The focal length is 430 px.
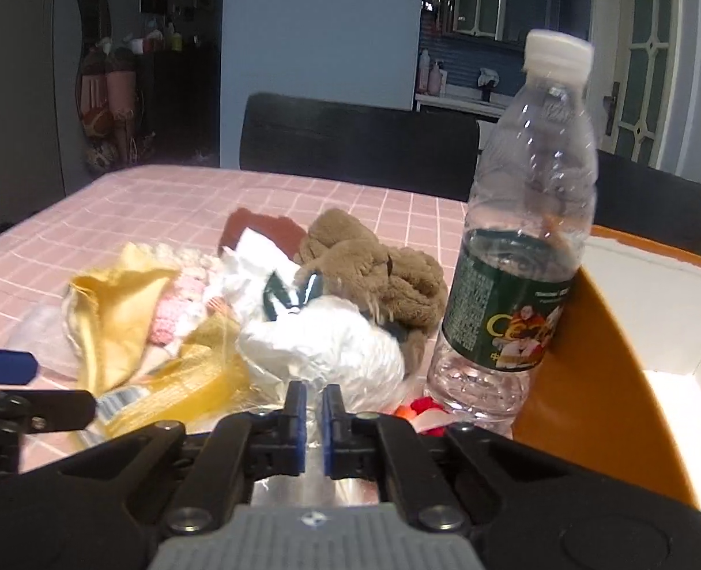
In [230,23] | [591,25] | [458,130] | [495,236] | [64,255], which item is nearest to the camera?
[495,236]

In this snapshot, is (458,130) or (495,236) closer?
(495,236)

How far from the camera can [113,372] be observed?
9.02 inches

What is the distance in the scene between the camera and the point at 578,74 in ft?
0.492

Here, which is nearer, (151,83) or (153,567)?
(153,567)

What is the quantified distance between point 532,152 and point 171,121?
310.3cm

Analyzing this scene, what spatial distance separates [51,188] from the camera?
2.108 meters

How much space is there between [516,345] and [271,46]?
1905 mm

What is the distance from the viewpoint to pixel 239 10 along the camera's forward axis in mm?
1632

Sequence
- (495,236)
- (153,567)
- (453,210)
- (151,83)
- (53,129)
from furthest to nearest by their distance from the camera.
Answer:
(151,83) → (53,129) → (453,210) → (495,236) → (153,567)

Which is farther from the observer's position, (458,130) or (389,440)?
(458,130)

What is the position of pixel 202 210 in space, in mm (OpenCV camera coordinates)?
(-186, -95, 523)

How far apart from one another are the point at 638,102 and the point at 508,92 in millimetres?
917

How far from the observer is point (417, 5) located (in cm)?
152.5

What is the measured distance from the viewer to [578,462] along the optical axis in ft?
0.521

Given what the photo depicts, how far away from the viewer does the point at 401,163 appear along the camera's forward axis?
685 millimetres

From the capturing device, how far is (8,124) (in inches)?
65.30

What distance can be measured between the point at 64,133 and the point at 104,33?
2.467ft

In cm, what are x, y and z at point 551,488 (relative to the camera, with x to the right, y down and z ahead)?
(3.7, 3.6, 6.5)

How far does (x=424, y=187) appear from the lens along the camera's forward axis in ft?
2.249

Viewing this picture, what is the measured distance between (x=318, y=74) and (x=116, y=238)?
1568mm

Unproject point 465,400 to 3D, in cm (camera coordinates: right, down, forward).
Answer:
(6.3, 6.2, 22.4)

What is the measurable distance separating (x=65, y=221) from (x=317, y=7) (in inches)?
62.70
